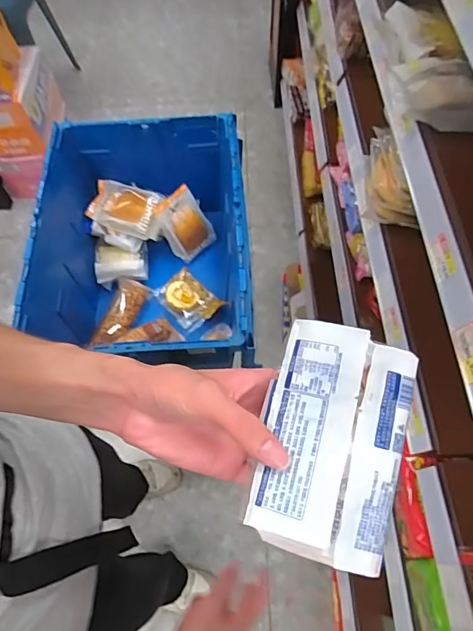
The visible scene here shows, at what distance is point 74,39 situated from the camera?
2034 millimetres

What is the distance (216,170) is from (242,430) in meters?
0.95

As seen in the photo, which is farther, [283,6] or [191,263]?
[283,6]

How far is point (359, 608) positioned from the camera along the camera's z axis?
1051 mm

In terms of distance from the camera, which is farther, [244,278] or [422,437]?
[244,278]

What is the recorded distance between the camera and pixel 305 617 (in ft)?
3.72

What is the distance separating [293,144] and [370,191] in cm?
96.5

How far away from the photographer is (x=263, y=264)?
5.345 ft

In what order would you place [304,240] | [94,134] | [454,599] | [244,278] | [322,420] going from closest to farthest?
1. [322,420]
2. [454,599]
3. [244,278]
4. [94,134]
5. [304,240]

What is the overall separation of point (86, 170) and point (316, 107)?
0.79 m

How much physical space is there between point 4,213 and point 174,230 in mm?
1032

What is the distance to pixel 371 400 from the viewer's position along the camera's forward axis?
0.27m

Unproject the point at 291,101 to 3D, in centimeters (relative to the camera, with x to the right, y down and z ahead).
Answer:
(21.2, -82.8, 173.0)

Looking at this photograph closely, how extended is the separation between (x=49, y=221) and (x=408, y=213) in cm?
78.4

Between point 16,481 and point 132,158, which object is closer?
point 16,481

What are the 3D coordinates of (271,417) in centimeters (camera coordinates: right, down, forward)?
(2.2, 6.4, 28.0)

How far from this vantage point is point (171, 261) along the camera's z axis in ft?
3.75

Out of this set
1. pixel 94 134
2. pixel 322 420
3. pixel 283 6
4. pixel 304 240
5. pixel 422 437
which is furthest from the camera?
pixel 283 6

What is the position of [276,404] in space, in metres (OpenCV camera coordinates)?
(0.025, 0.056, 0.281)

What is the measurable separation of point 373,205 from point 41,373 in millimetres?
674

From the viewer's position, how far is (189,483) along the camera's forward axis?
1.29 metres

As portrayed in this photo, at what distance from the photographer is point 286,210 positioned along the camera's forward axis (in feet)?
5.29

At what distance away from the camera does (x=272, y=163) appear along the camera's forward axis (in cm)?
181.2
